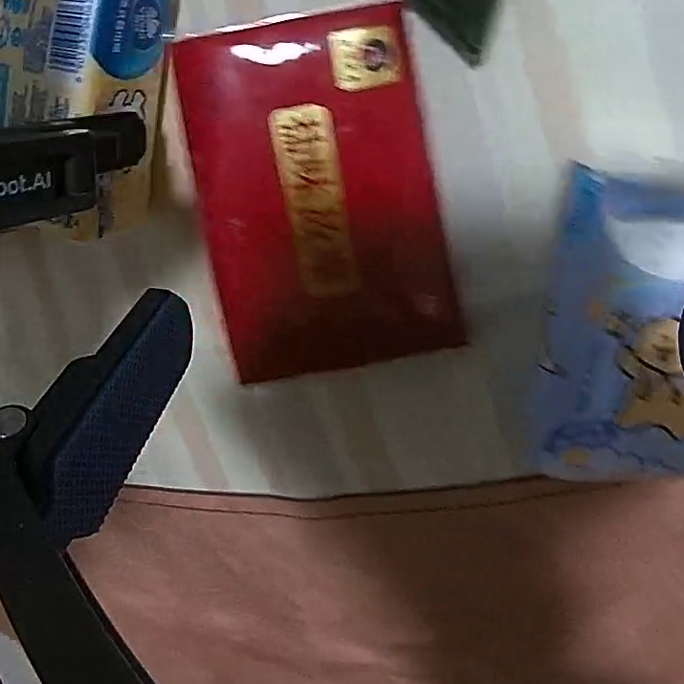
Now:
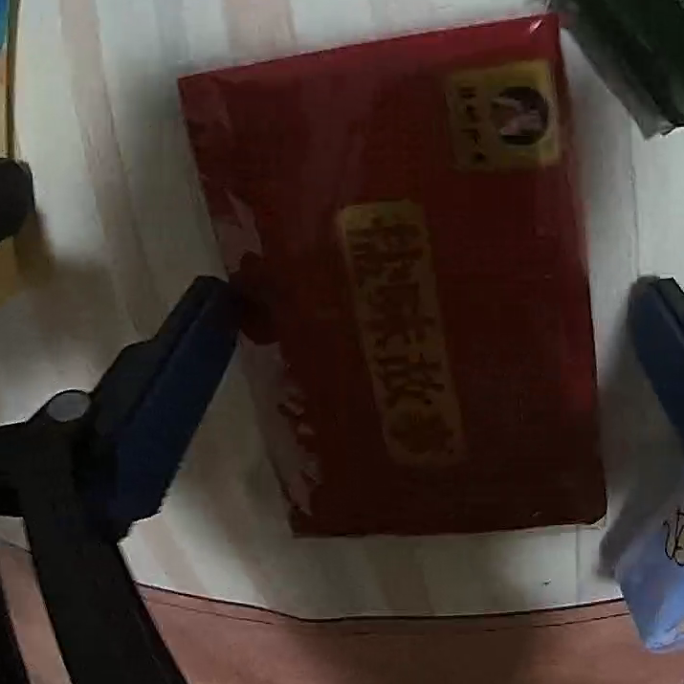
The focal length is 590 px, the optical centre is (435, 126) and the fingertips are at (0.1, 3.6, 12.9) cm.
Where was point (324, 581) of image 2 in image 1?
[312, 453]
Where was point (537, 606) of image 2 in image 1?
[480, 477]
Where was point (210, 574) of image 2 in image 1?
[231, 464]
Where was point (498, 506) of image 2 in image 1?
[387, 331]
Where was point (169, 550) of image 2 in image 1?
[201, 441]
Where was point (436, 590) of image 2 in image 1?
[397, 457]
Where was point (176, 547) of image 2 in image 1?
[206, 437]
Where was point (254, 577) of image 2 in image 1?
[262, 459]
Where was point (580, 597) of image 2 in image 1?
[510, 469]
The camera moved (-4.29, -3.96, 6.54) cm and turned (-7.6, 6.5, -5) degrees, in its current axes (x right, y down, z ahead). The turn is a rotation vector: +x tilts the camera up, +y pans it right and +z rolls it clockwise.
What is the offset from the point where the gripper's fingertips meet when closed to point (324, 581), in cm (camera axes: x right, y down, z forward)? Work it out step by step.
Match in image 1: (312, 453)
Lens distortion: too large to triangulate
Estimated depth ~ 12.6 cm
Right of the camera ~ -3.1 cm
Down from the camera ~ 12.7 cm
Offset = (right, down, depth) - fingertips = (-3.1, 12.7, 12.6) - (0.1, 3.6, 12.9) = (-3.2, 9.1, -0.3) cm
Between the fingers? no
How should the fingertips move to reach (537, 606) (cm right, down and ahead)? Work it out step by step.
Match in image 1: (480, 477)
Lens distortion: too large to triangulate
Estimated depth ~ 12.5 cm
Right of the camera ~ 2.9 cm
Down from the camera ~ 13.7 cm
Offset = (right, down, depth) - fingertips = (2.9, 13.7, 12.5) - (0.1, 3.6, 12.9) = (2.8, 10.1, -0.4) cm
Between the fingers? no
